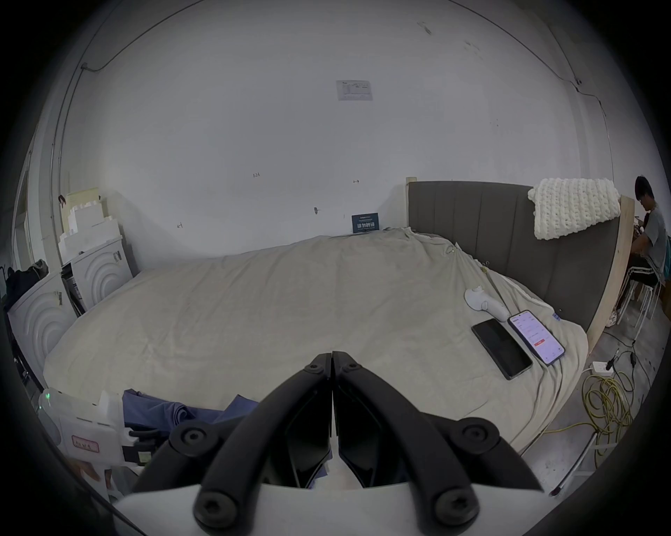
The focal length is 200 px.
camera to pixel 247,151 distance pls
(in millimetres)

Approx. 1009 mm.

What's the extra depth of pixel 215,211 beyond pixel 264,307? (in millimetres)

Approx. 575 mm.

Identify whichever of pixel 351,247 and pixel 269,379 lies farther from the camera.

Pixel 351,247.

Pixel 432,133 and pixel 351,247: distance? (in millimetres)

Approx. 1044 mm.

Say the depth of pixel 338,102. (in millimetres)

Approx. 959 mm.

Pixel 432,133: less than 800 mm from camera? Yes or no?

No.

